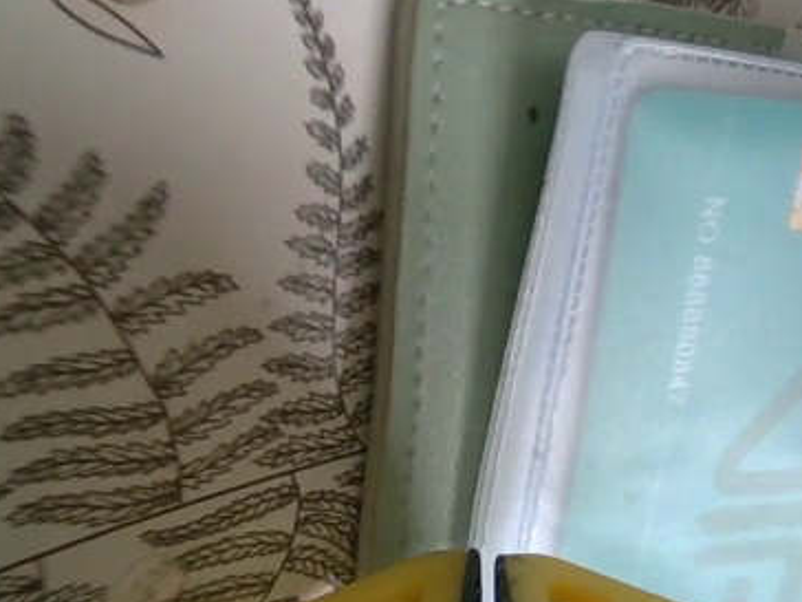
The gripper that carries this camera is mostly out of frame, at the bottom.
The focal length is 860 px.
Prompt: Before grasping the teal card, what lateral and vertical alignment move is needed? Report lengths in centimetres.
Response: right 4, then up 3

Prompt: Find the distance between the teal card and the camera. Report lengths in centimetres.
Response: 11

